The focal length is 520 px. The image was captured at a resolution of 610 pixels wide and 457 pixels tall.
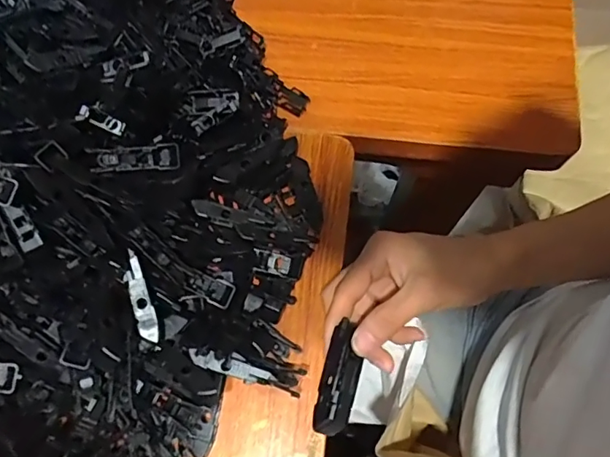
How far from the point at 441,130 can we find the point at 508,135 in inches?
2.37

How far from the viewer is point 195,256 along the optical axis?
1.312ft

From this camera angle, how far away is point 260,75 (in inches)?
18.62

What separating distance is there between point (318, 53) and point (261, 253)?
0.22 m

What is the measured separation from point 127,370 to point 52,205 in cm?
13.2

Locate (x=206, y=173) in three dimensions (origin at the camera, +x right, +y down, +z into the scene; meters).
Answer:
(-0.077, -0.043, 0.406)

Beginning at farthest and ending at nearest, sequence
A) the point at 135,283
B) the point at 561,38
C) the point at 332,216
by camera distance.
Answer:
the point at 561,38
the point at 332,216
the point at 135,283

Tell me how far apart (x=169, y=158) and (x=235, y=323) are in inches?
5.27

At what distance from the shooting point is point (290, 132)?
0.47 meters

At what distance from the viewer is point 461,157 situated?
48.8cm

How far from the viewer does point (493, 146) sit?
46.8 centimetres

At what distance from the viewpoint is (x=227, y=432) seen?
1.293 feet

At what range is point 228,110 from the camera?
417mm

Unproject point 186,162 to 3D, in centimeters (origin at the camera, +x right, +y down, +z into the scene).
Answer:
(-9.1, -5.1, 40.1)

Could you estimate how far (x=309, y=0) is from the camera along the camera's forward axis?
0.53 metres

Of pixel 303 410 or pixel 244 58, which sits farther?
pixel 244 58

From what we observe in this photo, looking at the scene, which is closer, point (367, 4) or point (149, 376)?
point (149, 376)

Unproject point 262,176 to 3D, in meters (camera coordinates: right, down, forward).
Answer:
(-0.035, -0.042, 0.425)

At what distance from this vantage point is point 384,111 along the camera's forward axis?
482mm

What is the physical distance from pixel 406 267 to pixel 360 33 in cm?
28.6

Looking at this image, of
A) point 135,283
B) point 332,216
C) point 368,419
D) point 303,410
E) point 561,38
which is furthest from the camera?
point 368,419

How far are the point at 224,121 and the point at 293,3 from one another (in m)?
0.18

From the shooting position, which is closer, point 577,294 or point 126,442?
point 126,442
